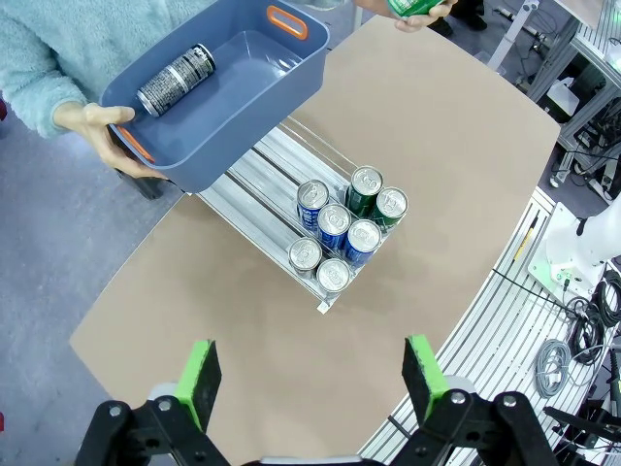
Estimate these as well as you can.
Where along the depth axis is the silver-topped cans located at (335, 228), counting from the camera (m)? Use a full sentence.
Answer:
From where the picture was taken, the silver-topped cans located at (335, 228) is about 0.528 m away.
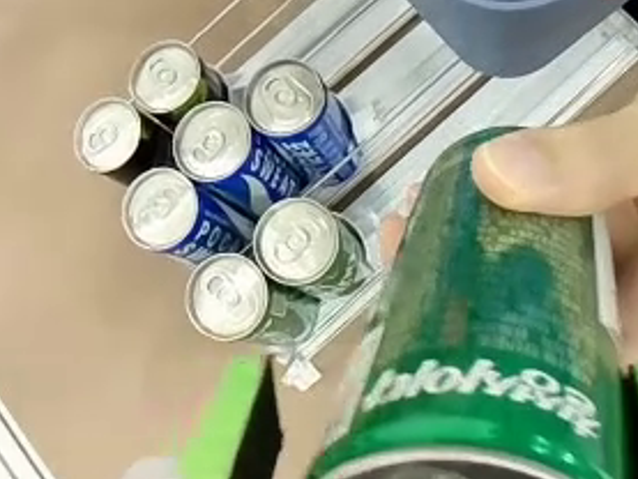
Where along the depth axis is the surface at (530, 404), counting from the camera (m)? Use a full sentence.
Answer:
From where the picture was taken, the surface at (530, 404) is about 0.108 m away.
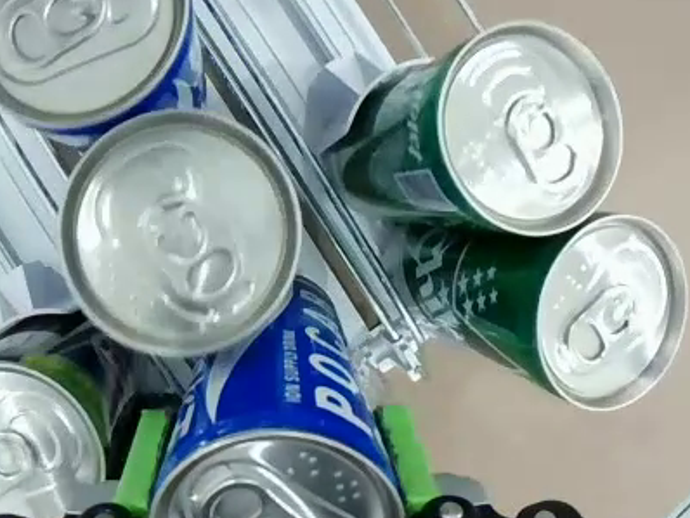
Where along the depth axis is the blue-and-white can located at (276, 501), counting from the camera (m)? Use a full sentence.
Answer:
From where the picture was taken, the blue-and-white can located at (276, 501) is about 0.107 m away.
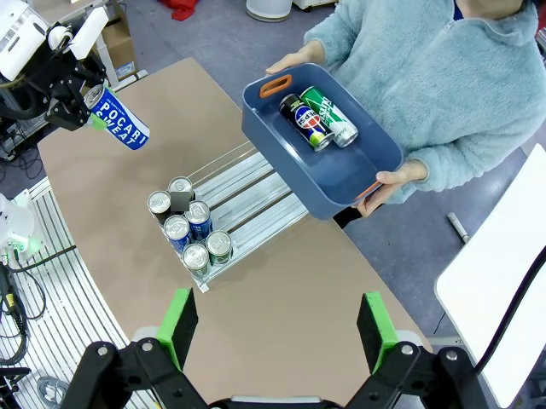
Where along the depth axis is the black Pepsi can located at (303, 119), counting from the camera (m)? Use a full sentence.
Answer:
From where the picture was taken, the black Pepsi can located at (303, 119) is about 0.572 m away.
